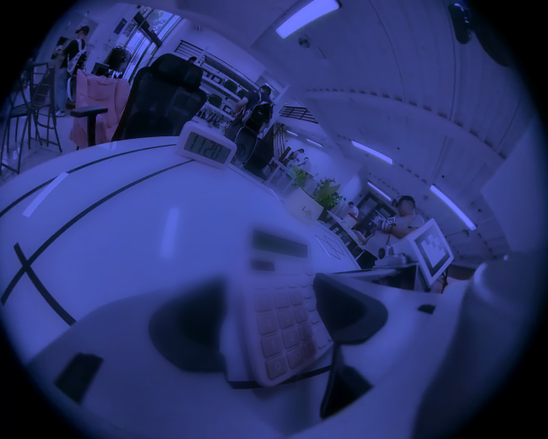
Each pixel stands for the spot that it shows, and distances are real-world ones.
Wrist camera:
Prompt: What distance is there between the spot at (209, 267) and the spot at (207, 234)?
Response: 2 inches

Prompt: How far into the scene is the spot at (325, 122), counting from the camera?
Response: 133 inches

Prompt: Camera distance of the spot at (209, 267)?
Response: 5 inches

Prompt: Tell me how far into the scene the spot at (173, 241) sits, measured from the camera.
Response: 4 inches

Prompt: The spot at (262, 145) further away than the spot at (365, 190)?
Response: nope

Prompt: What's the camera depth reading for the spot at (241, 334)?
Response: 3 inches

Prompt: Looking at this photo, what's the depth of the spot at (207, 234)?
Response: 6 inches

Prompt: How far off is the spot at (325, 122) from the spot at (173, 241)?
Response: 188 inches

